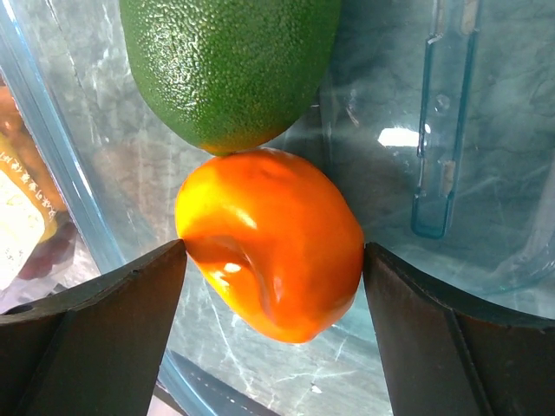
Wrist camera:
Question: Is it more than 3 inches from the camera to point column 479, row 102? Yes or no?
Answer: Yes

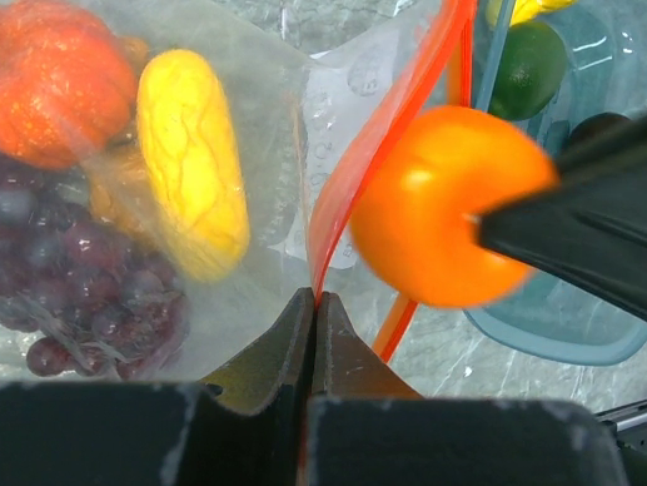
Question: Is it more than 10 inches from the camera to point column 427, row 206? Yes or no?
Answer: No

